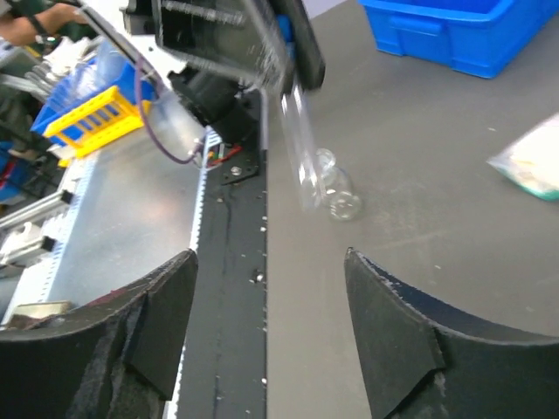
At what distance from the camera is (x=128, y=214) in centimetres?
63.2

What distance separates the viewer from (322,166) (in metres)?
0.35

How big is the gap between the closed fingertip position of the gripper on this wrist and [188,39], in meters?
0.12

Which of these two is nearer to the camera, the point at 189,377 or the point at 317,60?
the point at 317,60

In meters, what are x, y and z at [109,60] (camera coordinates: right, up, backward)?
(-0.402, 0.359, -0.801)

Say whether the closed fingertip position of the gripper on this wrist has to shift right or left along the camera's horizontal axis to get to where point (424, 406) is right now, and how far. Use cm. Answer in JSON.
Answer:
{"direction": "right", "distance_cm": 3.5}

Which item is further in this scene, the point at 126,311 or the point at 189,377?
the point at 189,377

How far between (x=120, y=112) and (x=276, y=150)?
461 mm

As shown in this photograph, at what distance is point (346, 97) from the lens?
0.51 m

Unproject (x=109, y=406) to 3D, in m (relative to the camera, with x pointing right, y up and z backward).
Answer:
(-0.036, -0.041, -0.072)

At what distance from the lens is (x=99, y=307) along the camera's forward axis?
3.34 inches

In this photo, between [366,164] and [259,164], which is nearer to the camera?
[366,164]

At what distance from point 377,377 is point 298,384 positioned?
26.7 cm

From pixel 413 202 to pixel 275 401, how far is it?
10.04 inches

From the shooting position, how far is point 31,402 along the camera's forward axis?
0.175 feet

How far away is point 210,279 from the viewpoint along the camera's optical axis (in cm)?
45.8

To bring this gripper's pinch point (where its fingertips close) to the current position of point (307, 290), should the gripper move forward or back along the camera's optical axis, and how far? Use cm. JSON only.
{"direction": "forward", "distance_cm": 23.7}

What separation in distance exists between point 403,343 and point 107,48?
95.0 centimetres

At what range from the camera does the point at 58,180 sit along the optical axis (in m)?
2.81

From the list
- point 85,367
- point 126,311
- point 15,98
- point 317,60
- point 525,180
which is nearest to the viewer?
point 85,367

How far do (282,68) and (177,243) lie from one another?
42.4 cm

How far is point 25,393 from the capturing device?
5.2 centimetres

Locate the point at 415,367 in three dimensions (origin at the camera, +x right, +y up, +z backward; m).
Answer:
(0.031, -0.035, -0.077)

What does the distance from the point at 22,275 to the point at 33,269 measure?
0.04 m

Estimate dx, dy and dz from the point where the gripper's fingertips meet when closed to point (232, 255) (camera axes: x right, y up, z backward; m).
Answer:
(-0.059, -0.038, -0.312)

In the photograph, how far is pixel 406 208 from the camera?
376 mm

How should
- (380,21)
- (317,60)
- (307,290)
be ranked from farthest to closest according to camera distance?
(380,21) → (307,290) → (317,60)
